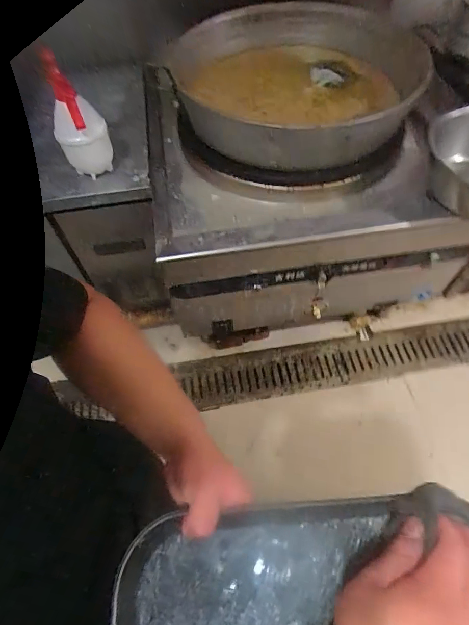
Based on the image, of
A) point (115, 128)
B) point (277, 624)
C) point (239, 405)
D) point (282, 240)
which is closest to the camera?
point (277, 624)

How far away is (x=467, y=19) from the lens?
1020mm

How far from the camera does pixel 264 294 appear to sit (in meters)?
1.197

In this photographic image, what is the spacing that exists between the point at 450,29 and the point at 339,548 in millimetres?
1383

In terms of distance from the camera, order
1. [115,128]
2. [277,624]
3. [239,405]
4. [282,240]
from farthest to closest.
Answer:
[239,405]
[115,128]
[282,240]
[277,624]

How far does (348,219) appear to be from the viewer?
1047 mm

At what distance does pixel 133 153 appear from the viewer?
109.8cm

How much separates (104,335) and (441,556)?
0.367 m

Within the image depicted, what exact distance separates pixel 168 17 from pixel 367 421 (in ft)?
4.964

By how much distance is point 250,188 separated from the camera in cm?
107.0

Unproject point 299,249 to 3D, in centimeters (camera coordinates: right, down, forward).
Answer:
(17.8, -17.4, 100.8)

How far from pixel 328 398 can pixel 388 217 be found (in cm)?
81.6

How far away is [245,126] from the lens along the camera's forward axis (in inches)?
36.68

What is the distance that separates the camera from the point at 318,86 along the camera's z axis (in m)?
1.094

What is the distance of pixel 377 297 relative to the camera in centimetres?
139.3

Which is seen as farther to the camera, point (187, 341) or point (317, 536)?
point (187, 341)

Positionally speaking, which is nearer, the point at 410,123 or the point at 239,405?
the point at 410,123

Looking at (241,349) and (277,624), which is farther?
(241,349)

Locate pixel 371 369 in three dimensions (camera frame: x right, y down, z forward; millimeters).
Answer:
(597, 250, 1603)

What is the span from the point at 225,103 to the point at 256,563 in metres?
1.260

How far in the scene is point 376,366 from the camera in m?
1.603

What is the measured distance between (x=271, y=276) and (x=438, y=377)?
956 mm

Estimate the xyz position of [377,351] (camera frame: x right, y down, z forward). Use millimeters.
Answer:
(630, 172, 1619)
